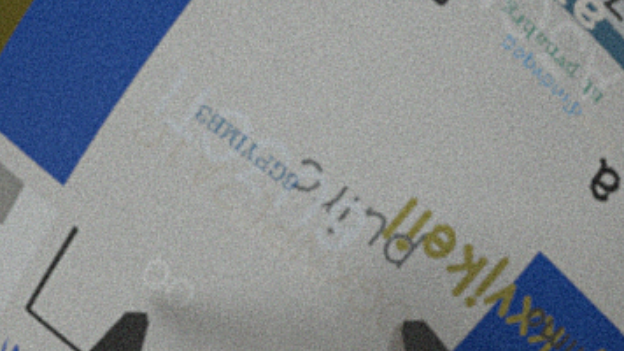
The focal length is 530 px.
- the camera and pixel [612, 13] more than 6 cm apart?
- Yes.
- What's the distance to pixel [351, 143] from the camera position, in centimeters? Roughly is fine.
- Roughly 13 cm.
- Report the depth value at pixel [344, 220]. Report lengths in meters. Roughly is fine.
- Roughly 0.13 m.
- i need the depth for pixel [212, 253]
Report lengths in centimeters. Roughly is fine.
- Roughly 13 cm.
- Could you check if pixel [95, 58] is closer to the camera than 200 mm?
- Yes.
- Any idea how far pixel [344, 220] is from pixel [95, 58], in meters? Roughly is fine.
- Roughly 0.08 m.
